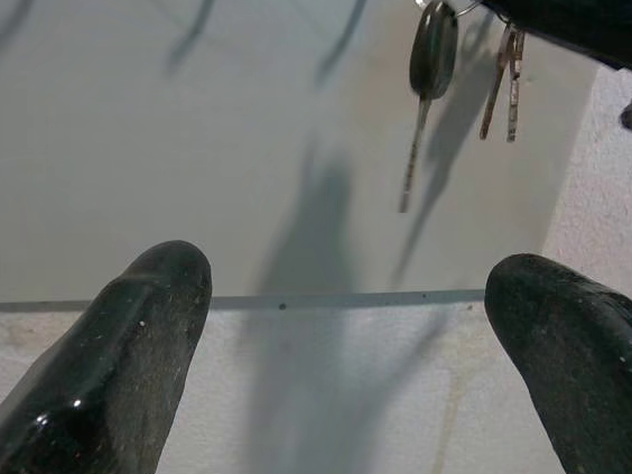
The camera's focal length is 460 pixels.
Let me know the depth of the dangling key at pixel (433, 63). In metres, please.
0.170 metres.
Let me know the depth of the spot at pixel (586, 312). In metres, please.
0.072 metres.
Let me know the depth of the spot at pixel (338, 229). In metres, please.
0.239 metres.
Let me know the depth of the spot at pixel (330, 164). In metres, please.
0.223 metres.
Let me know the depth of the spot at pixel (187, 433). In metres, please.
0.278 metres.
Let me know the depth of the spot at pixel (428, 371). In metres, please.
0.295 metres.
